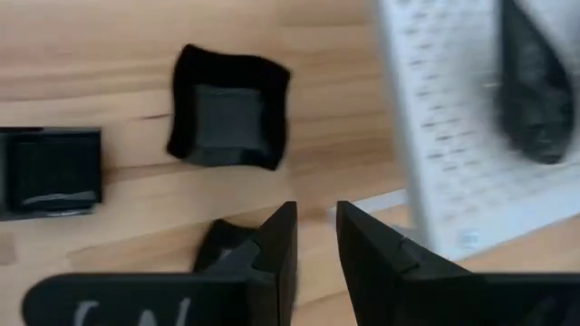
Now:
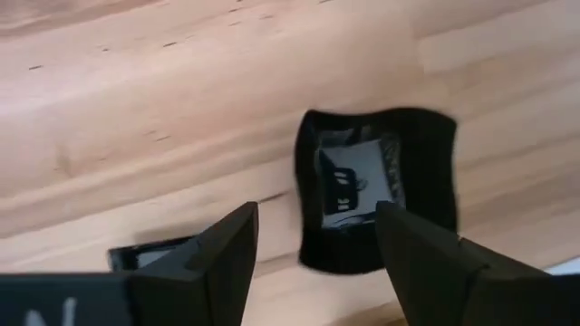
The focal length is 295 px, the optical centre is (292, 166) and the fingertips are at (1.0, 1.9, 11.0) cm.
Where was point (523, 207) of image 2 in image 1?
[339, 156]
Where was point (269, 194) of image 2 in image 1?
[151, 114]
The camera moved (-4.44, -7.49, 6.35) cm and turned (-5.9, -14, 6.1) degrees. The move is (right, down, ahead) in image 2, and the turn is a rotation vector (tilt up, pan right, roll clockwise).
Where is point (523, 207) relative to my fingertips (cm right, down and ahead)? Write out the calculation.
Match in image 1: (339, 156)
Lens distortion: small
With the camera's turn undone = (339, 156) rotated by (5.9, 14, -6.1) degrees = (415, 114)
Shift in x = 415 − 523 = -108 px
Pixels from centre = 415 − 292 = 123 px
Depth = (focal length × move right − pixels from centre × move ahead) ÷ shift = (295 × (-4.44) − 123 × 6.35) ÷ (-108) = (-1309.8 − 781.05) ÷ (-108) = -2090.85 ÷ (-108) = 19.4 cm
Right of the camera ≈ 15.4 cm
Down from the camera ≈ 2.8 cm
Offset = (right, down, depth) − fingertips = (15.4, 2.8, 19.4) − (1.0, 1.9, 11.0) = (14.4, 0.9, 8.4) cm
Is that point where the fingertips would close? no
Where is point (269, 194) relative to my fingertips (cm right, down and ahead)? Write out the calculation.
Match in image 1: (151, 114)
Lens distortion: small
With the camera's turn undone = (151, 114) rotated by (5.9, 14, -6.1) degrees = (224, 98)
Shift in y = 98 − 194 = -96 px
Pixels from centre = 98 − 166 = -68 px
Depth = (focal length × move down − pixels from centre × move ahead) ÷ shift = (295 × (-7.49) − (-68) × 6.35) ÷ (-96) = (-2209.55 − (-431.8)) ÷ (-96) = -1777.75 ÷ (-96) = 18.5 cm
Right of the camera = (x − centre x) × depth ÷ focal length = (269 − 292) × 18.5 ÷ 295 = -1.4 cm
Down from the camera = (y − centre y) × depth ÷ focal length = (194 − 166) × 18.5 ÷ 295 = 1.8 cm
Offset = (right, down, depth) − fingertips = (-1.4, 1.8, 18.5) − (1.0, 1.9, 11.0) = (-2.4, -0.1, 7.5) cm
Is that point where the fingertips would close? no
